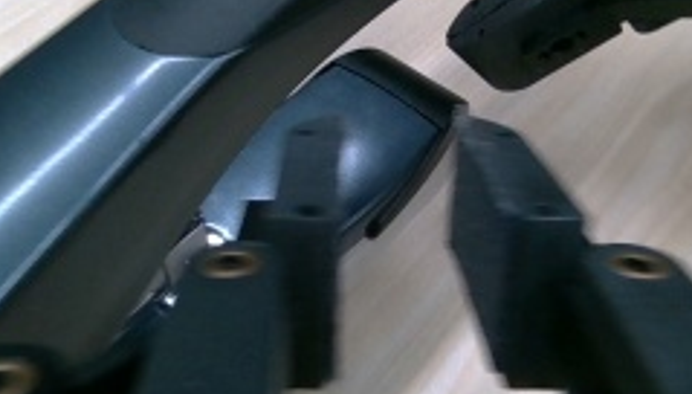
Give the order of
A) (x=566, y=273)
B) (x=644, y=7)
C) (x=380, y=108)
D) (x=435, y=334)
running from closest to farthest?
(x=566, y=273)
(x=644, y=7)
(x=435, y=334)
(x=380, y=108)

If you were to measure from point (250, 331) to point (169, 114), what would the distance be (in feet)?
0.145

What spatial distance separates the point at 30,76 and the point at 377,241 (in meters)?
0.112

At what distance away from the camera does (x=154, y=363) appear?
0.062 metres

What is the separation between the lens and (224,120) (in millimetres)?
104

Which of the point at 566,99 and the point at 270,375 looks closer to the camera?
the point at 270,375

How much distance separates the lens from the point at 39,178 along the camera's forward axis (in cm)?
9.1

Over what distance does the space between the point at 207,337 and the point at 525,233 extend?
42 mm

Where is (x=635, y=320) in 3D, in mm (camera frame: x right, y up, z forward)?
(30, -13, 66)

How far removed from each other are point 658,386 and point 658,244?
0.148 meters

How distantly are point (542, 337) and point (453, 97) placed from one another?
0.127 meters

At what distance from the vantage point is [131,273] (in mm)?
90

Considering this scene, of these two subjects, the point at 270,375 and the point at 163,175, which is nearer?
the point at 270,375

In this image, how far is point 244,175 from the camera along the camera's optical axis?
0.589 feet

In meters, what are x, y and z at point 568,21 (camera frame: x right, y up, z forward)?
(0.056, 0.044, 0.156)

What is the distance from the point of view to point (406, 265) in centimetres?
18.3

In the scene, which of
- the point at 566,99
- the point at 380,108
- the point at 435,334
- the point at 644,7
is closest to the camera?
the point at 644,7

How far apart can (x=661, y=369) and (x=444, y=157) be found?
0.492 ft

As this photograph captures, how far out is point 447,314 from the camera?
17.5 cm

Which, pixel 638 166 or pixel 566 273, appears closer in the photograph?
pixel 566 273

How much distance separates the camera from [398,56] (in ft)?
0.755

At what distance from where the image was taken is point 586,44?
16.2 centimetres

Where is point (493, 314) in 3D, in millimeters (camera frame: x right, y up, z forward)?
(21, -16, 89)
